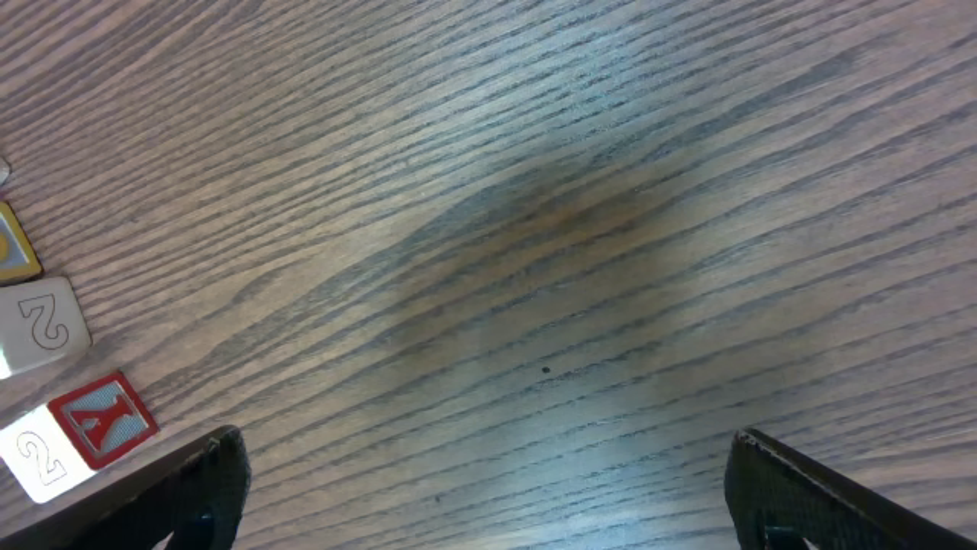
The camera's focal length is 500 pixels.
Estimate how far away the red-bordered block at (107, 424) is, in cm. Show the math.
True size ~ 2.9 cm
Edge pixels: (82, 387), (126, 452)
Apparent size = sqrt((126 - 82)**2 + (452 - 387)**2) = 78 px
Depth = focal length * true size / apparent size = 500 * 2.9 / 78 = 18.6 cm
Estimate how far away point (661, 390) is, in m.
0.161
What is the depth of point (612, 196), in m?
0.152
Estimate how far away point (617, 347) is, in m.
0.161
